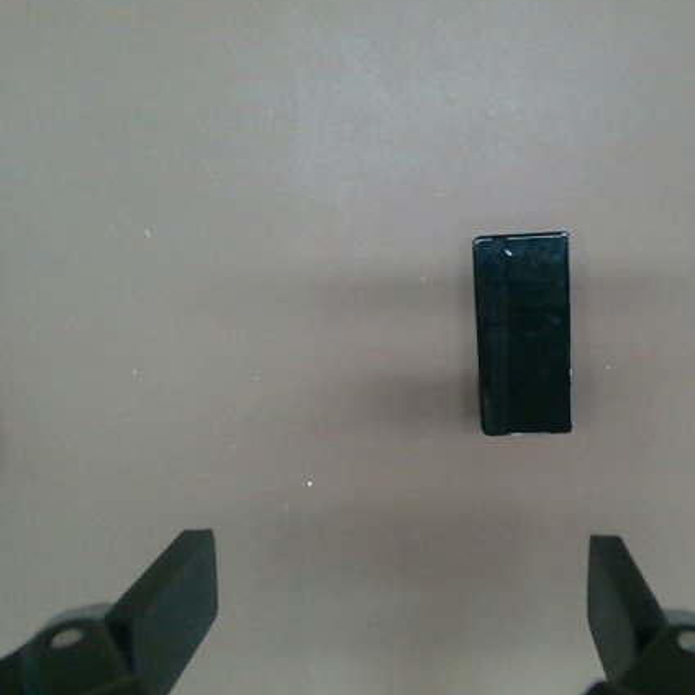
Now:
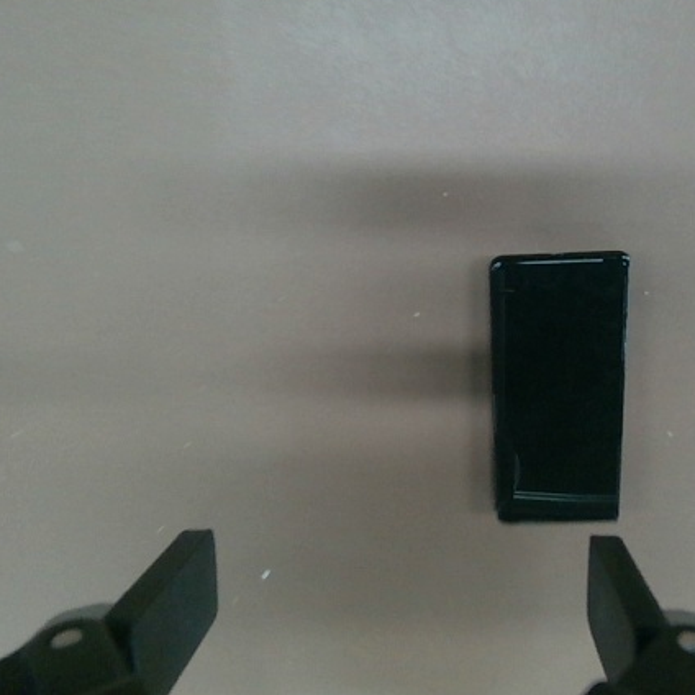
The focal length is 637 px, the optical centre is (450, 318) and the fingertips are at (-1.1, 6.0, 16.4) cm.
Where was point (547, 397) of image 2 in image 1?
[515, 335]
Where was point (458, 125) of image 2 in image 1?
[449, 147]
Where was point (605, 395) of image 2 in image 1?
[557, 335]
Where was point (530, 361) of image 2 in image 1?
[502, 309]
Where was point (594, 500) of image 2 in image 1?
[552, 416]
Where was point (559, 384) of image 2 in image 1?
[523, 326]
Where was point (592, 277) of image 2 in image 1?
[543, 248]
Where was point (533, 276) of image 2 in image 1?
[502, 247]
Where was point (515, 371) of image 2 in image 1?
[492, 318]
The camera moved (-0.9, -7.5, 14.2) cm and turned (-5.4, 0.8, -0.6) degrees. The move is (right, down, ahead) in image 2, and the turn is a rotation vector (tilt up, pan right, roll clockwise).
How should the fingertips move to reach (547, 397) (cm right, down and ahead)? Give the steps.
In image 1: (515, 335)
Lens distortion: small
Corrected for the turn = (515, 335) rotated by (5.4, -0.8, 0.6) degrees = (506, 276)
Shift in y = 276 - 397 = -121 px
Pixels from centre = 276 - 318 = -42 px
Depth = (focal length · move down - pixels from centre · move ahead) / shift = (637 · (-7.5) - (-42) · 14.2) / (-121) = (-4777.5 - (-596.4)) / (-121) = -4181.1 / (-121) = 34.6 cm
Right of the camera = (x - centre x) · depth / focal length = (547 - 450) · 34.6 / 637 = 5.3 cm
Down from the camera = (y - centre y) · depth / focal length = (397 - 318) · 34.6 / 637 = 4.3 cm
From the fingertips = (right, down, depth) - fingertips = (5.3, 4.3, 34.6) - (-1.1, 6.0, 16.4) = (6.4, -1.7, 18.2) cm
Between the fingers? no
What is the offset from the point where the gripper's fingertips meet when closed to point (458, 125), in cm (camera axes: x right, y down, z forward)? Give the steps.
In image 1: (449, 147)
Lens distortion: small
Corrected for the turn = (449, 147) rotated by (5.4, -0.8, 0.6) degrees = (442, 81)
Shift in y = 81 - 125 = -44 px
Pixels from centre = 81 - 318 = -237 px
Depth = (focal length · move down - pixels from centre · move ahead) / shift = (637 · (-7.5) - (-237) · 14.2) / (-44) = (-4777.5 - (-3365.4)) / (-44) = -1412.1 / (-44) = 32.1 cm
Right of the camera = (x - centre x) · depth / focal length = (458 - 450) · 32.1 / 637 = 0.4 cm
Down from the camera = (y - centre y) · depth / focal length = (125 - 318) · 32.1 / 637 = -9.7 cm
From the fingertips = (right, down, depth) - fingertips = (0.4, -9.7, 32.1) - (-1.1, 6.0, 16.4) = (1.5, -15.7, 15.7) cm
Between the fingers? no
